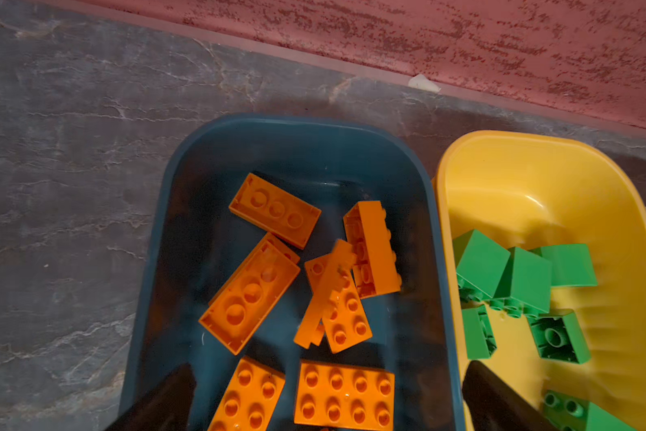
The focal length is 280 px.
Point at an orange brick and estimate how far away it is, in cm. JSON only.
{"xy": [262, 203], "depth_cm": 21.4}
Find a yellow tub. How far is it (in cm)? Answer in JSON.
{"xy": [536, 190], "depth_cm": 25.3}
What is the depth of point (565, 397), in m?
0.201
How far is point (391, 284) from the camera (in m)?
0.192
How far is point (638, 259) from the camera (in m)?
0.199
